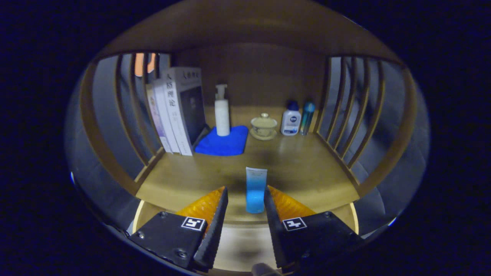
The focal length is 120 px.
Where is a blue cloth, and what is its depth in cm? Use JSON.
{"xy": [220, 146], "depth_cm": 33.3}
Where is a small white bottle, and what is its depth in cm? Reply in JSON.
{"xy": [290, 122], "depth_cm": 38.6}
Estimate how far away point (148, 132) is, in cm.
24.4
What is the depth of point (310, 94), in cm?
35.9
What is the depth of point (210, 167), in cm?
28.0
